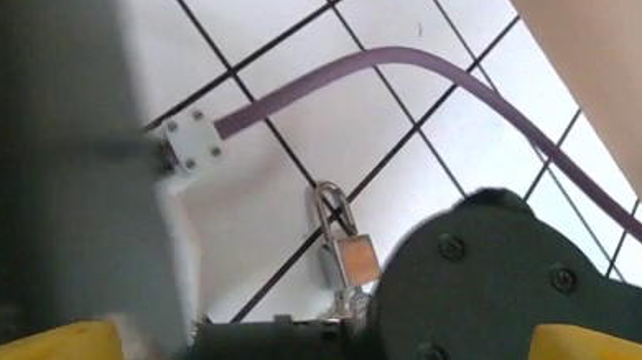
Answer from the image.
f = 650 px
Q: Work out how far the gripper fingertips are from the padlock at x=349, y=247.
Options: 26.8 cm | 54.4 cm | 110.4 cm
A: 26.8 cm
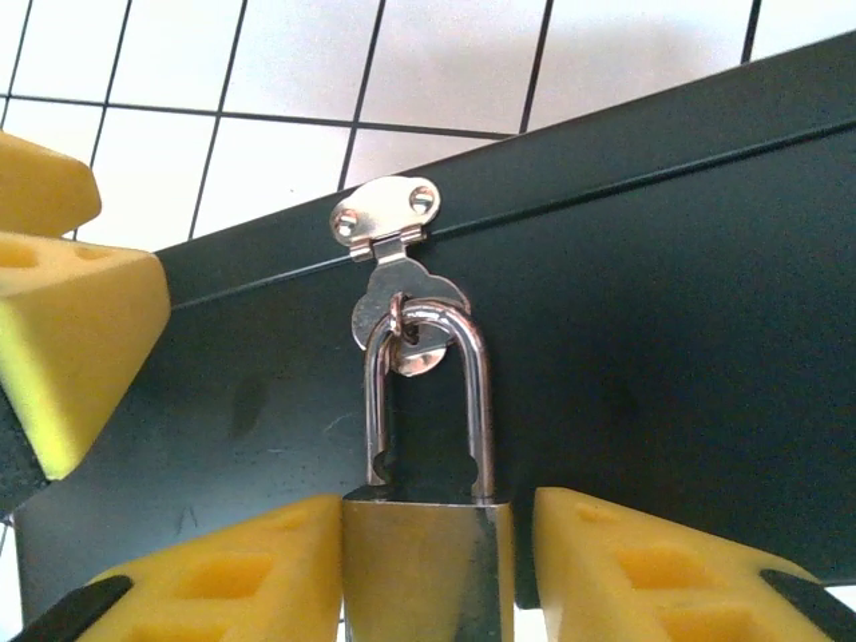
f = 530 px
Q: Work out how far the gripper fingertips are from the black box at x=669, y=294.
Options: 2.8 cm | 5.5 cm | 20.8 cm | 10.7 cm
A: 5.5 cm
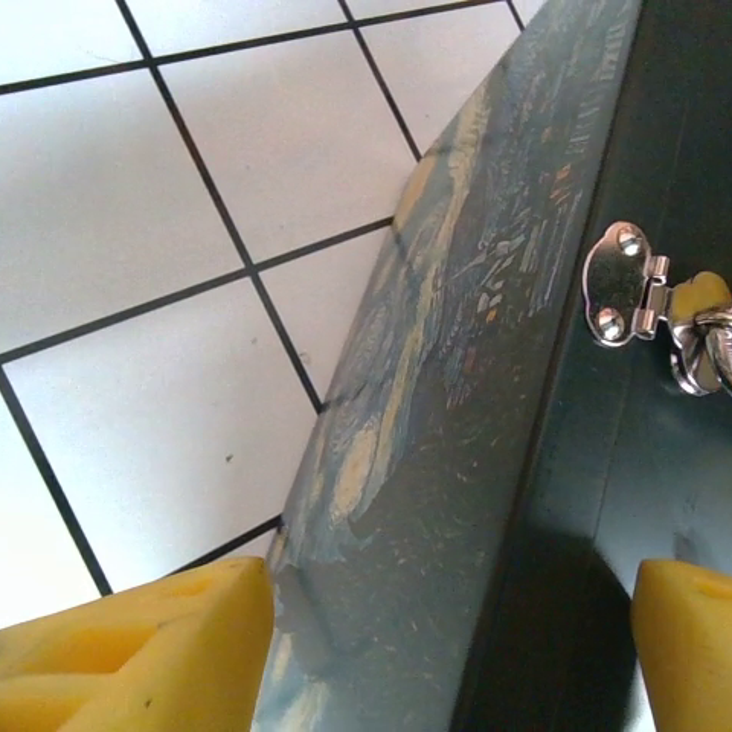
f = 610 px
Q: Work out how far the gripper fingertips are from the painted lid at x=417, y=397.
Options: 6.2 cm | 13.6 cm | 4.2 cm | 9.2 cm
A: 6.2 cm
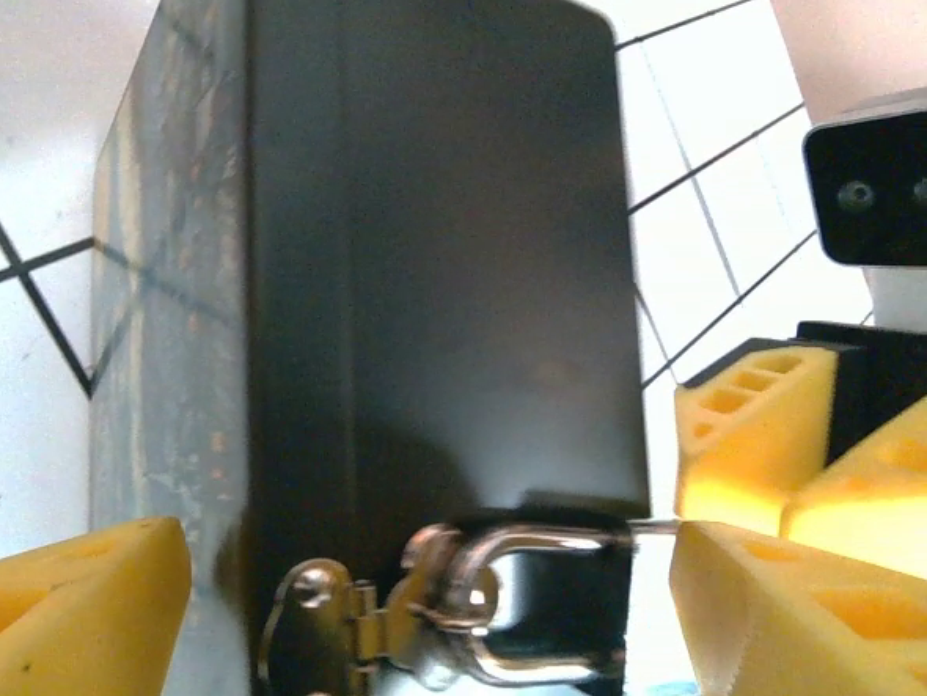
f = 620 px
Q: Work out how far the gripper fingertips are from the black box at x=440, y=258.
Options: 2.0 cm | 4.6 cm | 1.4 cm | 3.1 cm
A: 4.6 cm
